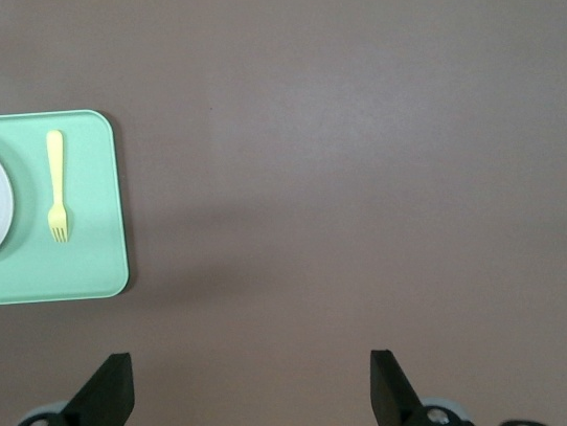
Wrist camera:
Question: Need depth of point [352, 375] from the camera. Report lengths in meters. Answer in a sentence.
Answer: In this image, the depth of point [352, 375] is roughly 0.612 meters.

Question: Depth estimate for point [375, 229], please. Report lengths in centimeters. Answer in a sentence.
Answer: The distance from the camera to point [375, 229] is 58.5 centimeters.

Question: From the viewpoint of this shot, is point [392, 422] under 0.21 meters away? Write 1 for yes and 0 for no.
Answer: 1

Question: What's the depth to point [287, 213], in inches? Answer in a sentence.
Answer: From the lens, point [287, 213] is about 22.8 inches away.

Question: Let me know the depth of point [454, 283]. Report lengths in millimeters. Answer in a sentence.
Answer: The camera is separated from point [454, 283] by 598 millimeters.

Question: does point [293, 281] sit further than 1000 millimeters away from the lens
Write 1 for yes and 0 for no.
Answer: 0

